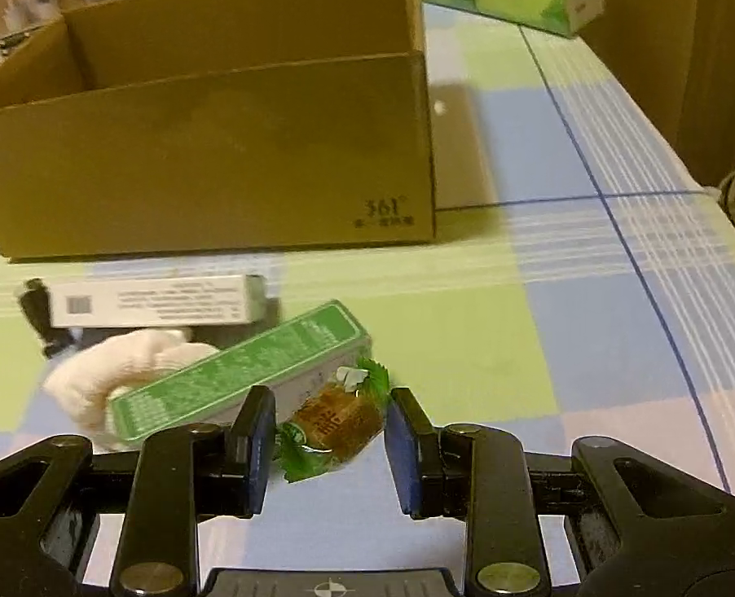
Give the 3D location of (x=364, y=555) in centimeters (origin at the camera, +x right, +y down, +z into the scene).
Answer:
(0.0, 11.1, 24.8)

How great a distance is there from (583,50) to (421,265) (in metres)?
0.38

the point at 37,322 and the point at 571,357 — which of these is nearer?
the point at 571,357

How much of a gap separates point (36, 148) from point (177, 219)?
0.352 feet

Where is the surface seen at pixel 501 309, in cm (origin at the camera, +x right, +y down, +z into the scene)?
(7.7, 0.7, 34.6)

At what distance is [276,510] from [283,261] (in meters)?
0.18

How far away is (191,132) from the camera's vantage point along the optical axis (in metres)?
0.34

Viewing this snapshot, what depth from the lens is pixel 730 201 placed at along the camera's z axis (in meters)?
0.81

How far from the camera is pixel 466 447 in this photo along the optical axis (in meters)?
0.10

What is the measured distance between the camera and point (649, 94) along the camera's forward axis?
0.84 metres

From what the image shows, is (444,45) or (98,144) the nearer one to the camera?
(98,144)

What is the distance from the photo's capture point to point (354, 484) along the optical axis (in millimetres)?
274

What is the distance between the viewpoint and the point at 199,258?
0.41m

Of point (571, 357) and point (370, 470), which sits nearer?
point (370, 470)

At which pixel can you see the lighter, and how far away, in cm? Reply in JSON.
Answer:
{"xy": [44, 317], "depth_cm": 36.7}

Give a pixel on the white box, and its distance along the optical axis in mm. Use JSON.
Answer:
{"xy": [156, 302], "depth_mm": 325}

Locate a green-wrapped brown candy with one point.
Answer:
[336, 420]

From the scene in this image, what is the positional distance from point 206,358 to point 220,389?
0.070 feet

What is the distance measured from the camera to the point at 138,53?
0.51 metres

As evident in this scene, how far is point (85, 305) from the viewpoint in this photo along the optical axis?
0.33 m
